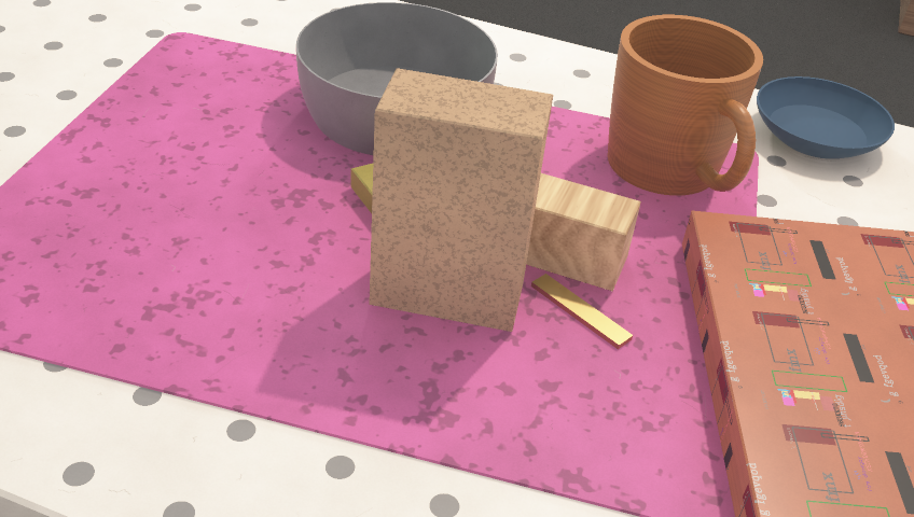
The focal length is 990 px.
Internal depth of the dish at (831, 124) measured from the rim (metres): 0.015
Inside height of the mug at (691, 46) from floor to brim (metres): 0.079
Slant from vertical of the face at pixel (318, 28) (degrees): 2
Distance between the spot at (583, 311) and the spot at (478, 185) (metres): 0.104
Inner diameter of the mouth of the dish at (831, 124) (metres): 0.087
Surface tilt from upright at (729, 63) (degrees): 3
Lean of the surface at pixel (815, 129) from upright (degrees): 90
